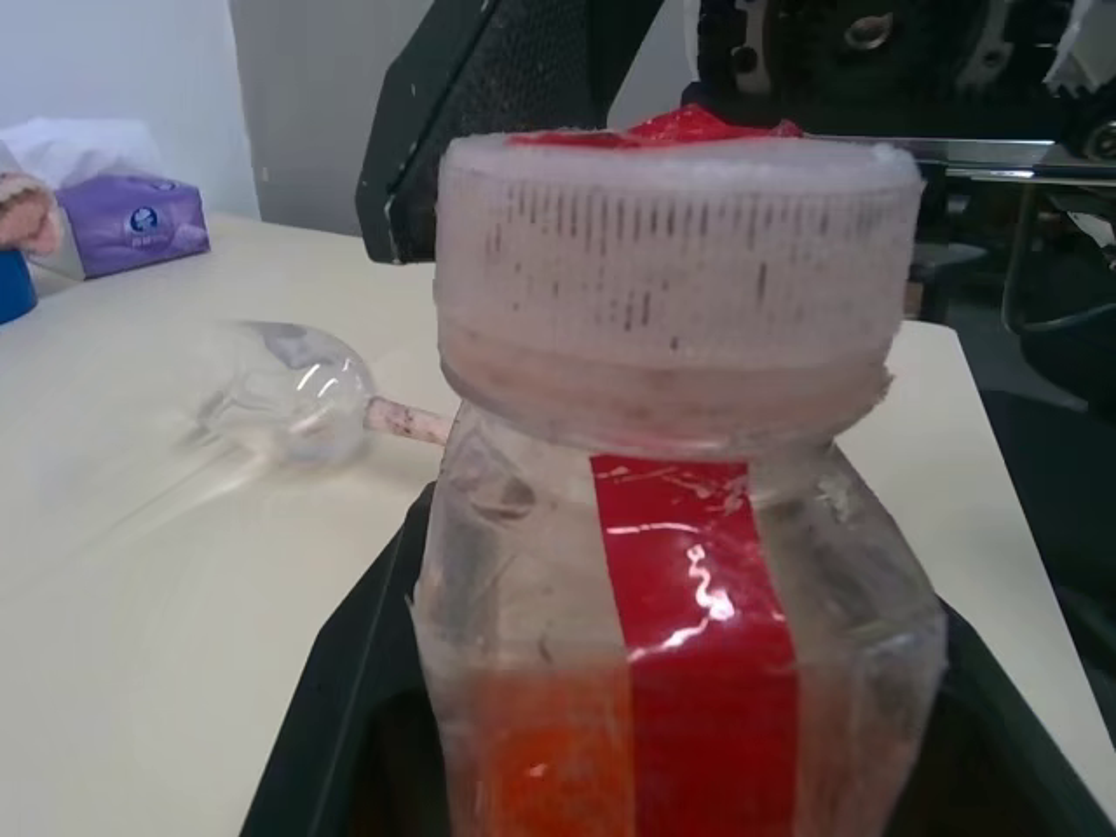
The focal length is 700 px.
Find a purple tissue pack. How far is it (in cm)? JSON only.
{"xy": [126, 222], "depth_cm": 60.5}
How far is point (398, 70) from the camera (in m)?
0.072
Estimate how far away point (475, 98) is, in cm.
7.0
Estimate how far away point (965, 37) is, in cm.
10.4
